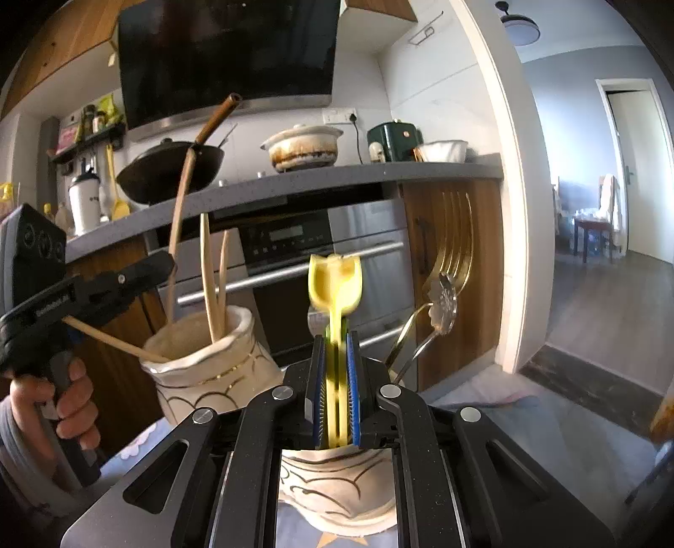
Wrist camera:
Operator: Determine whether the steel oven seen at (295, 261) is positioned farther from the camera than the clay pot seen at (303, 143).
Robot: No
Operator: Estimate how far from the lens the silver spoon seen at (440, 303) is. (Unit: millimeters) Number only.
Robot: 112
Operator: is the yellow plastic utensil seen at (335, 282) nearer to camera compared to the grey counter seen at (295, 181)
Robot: Yes
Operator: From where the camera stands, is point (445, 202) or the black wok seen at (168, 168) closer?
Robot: black wok seen at (168, 168)
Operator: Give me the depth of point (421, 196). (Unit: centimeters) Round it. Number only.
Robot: 62
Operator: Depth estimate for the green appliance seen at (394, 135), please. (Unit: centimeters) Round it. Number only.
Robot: 94
